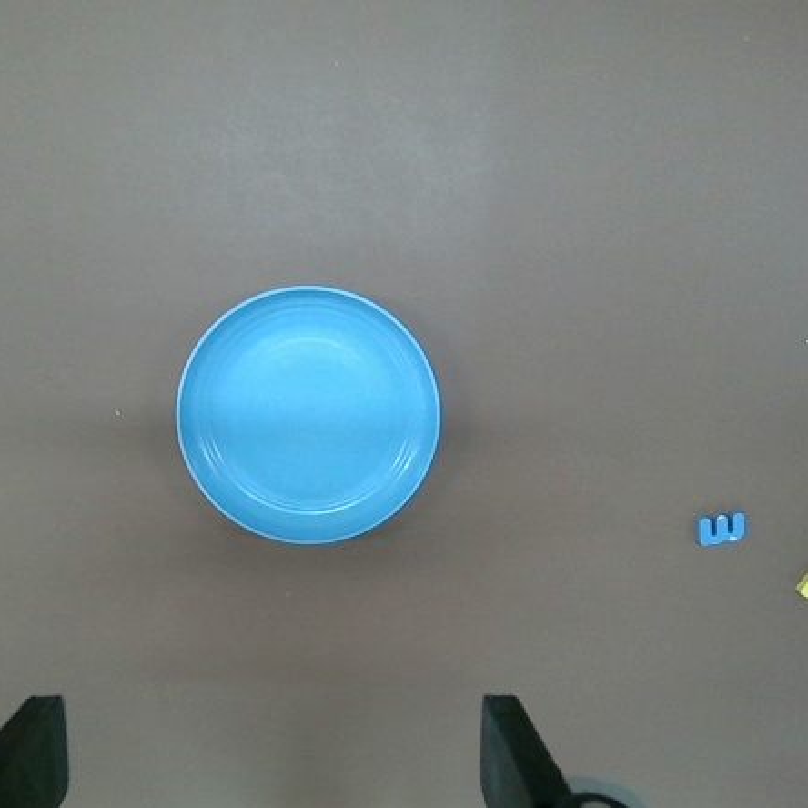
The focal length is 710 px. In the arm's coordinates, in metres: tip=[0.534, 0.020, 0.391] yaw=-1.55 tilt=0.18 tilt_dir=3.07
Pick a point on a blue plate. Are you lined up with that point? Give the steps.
Blue plate: at (308, 401)
Where the gripper would land: (314, 391)
Offset right in the picture ~ -0.004 m
Offset up in the picture ~ -0.007 m
Picture right, in the arm's axes = (cos(yaw), sin(yaw)) = (cos(-1.55), sin(-1.55)) = (0.021, -1.000)
Picture up, in the arm's axes = (-sin(yaw), cos(yaw)) = (1.000, 0.021)
Move = offset right * picture right + offset up * picture up = -0.004 * (0.021, -1.000) + (-0.007) * (1.000, 0.021) = (-0.007, 0.004) m
New position = tip + move = (0.534, 0.020) + (-0.007, 0.004) = (0.527, 0.024) m
Length of the move = sqrt((-0.007)**2 + 0.004**2) = 0.008 m
Lined up (within 0.02 m)? 0.008 < 0.02, so yes
